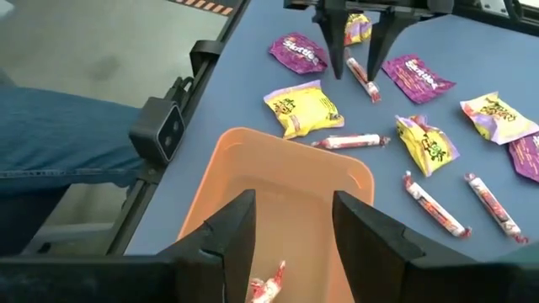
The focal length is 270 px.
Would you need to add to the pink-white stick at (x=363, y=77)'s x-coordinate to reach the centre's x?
no
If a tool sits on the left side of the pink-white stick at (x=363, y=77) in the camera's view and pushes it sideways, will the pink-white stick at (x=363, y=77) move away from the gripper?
yes
